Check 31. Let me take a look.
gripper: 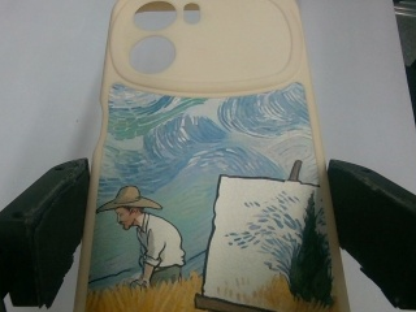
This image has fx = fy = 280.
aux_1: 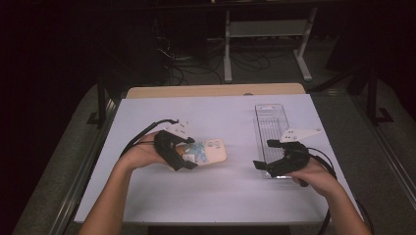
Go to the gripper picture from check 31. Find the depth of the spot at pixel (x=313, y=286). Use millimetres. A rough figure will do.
78 millimeters or so.

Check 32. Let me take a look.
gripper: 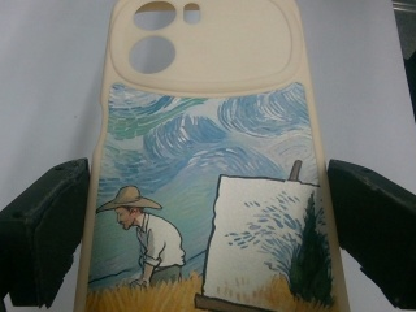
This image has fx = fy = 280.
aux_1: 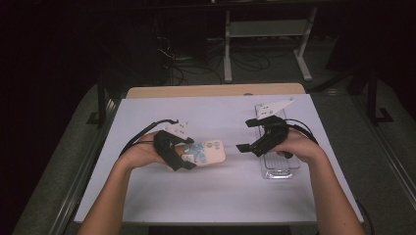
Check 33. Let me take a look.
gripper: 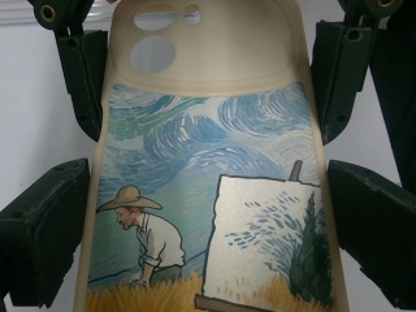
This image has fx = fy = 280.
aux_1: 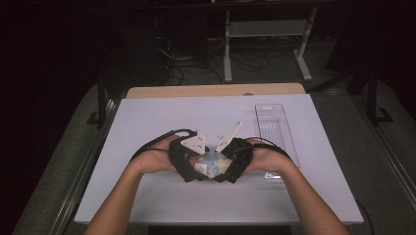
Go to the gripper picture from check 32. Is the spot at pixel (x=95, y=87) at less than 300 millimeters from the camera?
Yes.

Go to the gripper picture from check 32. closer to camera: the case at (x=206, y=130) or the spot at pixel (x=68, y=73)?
I'd say the case at (x=206, y=130).

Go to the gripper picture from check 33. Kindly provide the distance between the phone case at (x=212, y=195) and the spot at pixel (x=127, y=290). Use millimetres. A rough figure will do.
About 35 millimeters apart.

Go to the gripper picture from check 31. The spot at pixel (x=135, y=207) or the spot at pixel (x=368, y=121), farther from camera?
Probably the spot at pixel (x=368, y=121).

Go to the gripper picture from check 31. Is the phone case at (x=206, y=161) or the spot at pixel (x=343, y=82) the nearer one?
The closer one is the phone case at (x=206, y=161).

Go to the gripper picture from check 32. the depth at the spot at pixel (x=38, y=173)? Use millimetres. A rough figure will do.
The camera is 186 millimeters from the spot at pixel (x=38, y=173).

